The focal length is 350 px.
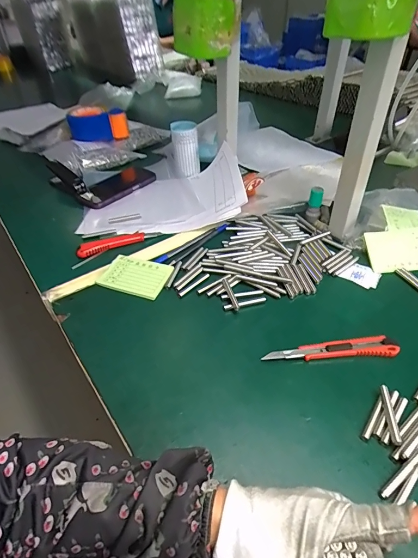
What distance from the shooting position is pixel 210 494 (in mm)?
249

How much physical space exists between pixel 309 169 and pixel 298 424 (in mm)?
543

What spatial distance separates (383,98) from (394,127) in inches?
18.21

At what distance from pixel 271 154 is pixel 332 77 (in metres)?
0.224

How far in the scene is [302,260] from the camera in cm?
52.3

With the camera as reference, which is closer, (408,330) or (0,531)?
(0,531)

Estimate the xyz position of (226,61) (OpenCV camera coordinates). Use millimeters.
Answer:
(30, -377, 601)

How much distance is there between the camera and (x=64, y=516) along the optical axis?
0.233m

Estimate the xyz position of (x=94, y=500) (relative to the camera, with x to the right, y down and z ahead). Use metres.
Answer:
(-0.079, 0.152, 0.238)

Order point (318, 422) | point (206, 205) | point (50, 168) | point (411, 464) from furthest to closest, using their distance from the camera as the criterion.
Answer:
point (50, 168) > point (206, 205) > point (318, 422) > point (411, 464)

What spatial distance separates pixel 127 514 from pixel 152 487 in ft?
0.075

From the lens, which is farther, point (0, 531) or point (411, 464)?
point (411, 464)

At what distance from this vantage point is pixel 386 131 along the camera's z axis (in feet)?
2.697

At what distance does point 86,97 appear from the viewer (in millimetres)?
1349

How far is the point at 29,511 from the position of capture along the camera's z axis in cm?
23.1

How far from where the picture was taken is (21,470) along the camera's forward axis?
244 millimetres

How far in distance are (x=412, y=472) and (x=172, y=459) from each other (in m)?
0.210

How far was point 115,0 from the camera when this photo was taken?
53.19 inches

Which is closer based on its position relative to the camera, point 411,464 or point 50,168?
point 411,464

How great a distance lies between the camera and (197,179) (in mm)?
748

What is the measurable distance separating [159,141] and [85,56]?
3.873ft

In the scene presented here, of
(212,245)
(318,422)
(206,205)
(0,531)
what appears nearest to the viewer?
(0,531)

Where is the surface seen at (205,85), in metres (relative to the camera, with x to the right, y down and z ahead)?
(-0.014, -0.778, 1.392)
